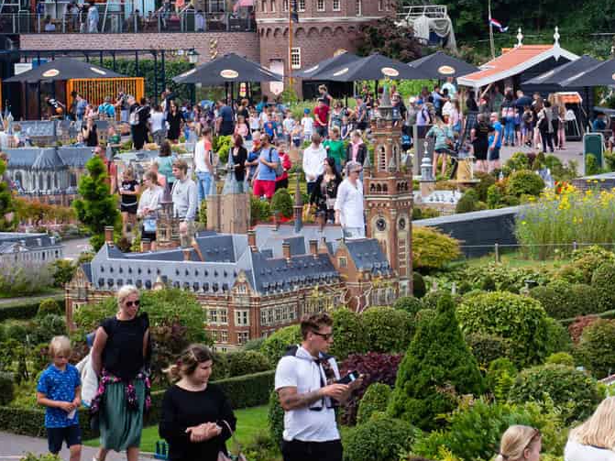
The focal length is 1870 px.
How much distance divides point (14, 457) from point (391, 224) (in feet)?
24.9

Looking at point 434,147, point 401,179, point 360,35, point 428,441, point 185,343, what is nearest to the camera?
point 428,441

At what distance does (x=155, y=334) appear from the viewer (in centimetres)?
1866

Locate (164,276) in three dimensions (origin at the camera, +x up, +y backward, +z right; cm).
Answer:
(-50, -2094, -157)

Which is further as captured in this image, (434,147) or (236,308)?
(434,147)

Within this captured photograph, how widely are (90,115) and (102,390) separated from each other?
3012cm

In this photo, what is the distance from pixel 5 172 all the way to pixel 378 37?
28285mm

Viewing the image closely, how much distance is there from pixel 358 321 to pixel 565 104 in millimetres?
25782

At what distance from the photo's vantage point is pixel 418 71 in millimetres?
43251

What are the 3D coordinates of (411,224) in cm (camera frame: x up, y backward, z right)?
(8, -2412, 133)

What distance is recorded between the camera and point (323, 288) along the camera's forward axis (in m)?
21.1

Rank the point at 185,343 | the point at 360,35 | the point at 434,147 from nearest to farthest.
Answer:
the point at 185,343 → the point at 434,147 → the point at 360,35

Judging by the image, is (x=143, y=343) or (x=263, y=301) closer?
(x=143, y=343)

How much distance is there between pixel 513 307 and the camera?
61.2 feet

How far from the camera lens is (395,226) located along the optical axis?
74.6 feet

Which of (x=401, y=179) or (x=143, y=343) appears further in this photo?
(x=401, y=179)

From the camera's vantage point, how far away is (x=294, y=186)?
1269 inches

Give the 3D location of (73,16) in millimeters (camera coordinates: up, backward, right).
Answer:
(6975, -61313, -7566)

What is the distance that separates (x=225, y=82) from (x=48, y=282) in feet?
81.8

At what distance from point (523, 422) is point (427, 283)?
34.8ft

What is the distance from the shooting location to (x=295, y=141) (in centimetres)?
3730

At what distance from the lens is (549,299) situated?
2144cm

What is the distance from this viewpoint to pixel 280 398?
473 inches
